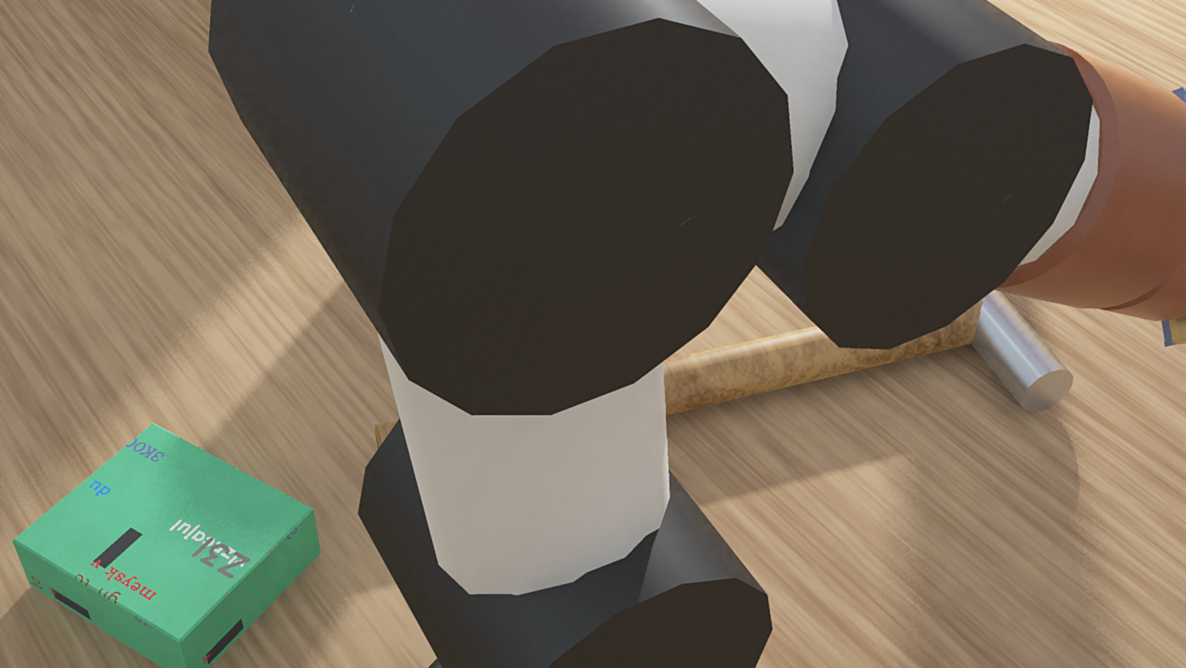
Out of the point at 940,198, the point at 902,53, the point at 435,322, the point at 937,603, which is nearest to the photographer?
the point at 435,322

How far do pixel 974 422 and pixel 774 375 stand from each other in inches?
3.77

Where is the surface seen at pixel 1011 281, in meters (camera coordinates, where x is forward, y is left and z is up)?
(0.388, -0.119, 0.015)

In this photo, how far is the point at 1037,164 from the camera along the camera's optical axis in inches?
12.92

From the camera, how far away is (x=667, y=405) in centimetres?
60.5

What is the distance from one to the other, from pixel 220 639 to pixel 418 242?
336 mm

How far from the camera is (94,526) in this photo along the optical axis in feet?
1.725

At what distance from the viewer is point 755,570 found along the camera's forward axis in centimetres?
55.8

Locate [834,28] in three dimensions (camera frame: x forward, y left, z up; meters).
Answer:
(0.304, -0.054, 0.068)

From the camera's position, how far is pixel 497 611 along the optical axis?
345 millimetres

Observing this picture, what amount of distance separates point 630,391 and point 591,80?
10.1cm

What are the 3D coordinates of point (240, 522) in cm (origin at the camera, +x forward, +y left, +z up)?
(53.0, 13.7, -7.3)

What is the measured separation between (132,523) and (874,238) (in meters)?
0.338

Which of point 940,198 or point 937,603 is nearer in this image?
point 940,198

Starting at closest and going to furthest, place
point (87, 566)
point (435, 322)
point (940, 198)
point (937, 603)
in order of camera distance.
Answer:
point (435, 322)
point (940, 198)
point (87, 566)
point (937, 603)

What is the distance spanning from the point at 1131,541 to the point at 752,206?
1.274 ft

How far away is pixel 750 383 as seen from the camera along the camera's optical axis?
616mm

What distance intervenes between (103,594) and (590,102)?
358 mm

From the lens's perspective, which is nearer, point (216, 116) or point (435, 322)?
point (435, 322)

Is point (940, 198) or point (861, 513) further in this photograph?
point (861, 513)

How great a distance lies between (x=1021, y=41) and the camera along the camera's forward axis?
0.297 m

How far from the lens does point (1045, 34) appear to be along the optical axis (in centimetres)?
88.9

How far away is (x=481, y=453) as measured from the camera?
30.4 centimetres
